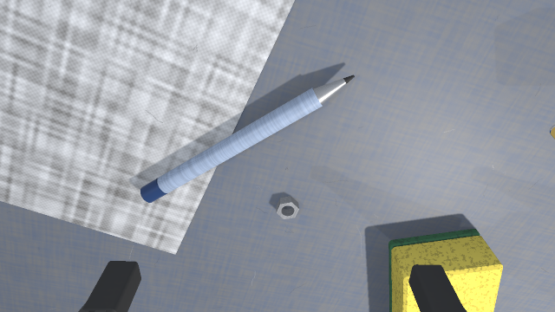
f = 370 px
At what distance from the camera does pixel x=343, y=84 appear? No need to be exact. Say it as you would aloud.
Nineteen centimetres
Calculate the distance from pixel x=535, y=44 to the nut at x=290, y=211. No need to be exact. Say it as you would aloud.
Seventeen centimetres
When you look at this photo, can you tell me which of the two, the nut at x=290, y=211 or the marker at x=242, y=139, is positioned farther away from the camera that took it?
The nut
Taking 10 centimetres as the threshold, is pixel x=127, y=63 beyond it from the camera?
Yep
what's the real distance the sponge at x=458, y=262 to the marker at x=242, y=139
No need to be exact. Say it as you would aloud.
Sixteen centimetres
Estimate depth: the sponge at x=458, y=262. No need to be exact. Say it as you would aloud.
Twenty-three centimetres
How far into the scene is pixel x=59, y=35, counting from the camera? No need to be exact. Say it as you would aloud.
Eighteen centimetres
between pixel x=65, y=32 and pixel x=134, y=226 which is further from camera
Pixel x=134, y=226
